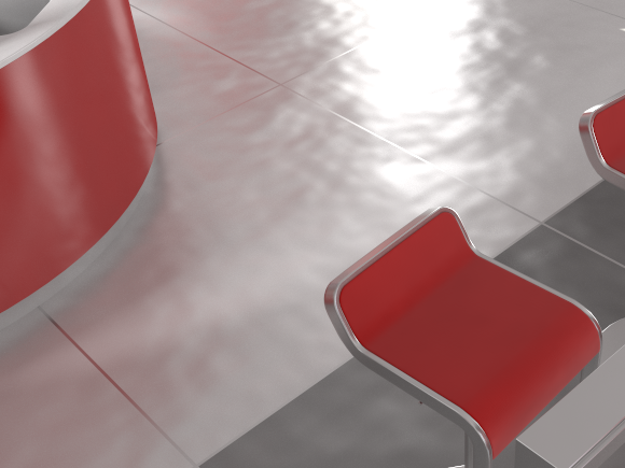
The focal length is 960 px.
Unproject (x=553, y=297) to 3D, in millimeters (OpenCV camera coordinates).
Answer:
(512, 135, 2009)

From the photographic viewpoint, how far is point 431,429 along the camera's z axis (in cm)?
270

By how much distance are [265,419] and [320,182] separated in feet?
3.88

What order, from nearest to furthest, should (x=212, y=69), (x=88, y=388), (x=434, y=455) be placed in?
(x=434, y=455)
(x=88, y=388)
(x=212, y=69)

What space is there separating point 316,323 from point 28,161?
1.03 metres

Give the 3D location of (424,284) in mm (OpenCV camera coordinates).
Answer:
(242, 110, 2063)

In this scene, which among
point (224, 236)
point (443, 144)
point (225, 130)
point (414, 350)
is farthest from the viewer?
point (225, 130)

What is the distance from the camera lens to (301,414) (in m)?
2.80

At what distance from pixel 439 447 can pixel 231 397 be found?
647 mm

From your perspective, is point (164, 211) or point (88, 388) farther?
point (164, 211)

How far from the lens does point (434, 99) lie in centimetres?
411

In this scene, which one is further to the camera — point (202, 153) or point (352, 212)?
point (202, 153)

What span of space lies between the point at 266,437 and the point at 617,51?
8.48 ft

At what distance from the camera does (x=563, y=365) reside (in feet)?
6.27

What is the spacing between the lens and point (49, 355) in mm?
3106

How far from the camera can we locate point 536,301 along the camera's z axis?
2.00 m

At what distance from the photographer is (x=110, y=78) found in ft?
10.9

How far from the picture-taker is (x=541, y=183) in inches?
140

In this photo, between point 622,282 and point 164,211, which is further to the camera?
point 164,211

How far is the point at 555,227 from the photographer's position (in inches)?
132

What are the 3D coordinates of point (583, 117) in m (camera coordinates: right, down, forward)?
(0.68, -0.29, 2.37)

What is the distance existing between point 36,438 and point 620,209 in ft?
6.92

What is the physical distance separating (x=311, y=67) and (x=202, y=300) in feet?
5.27
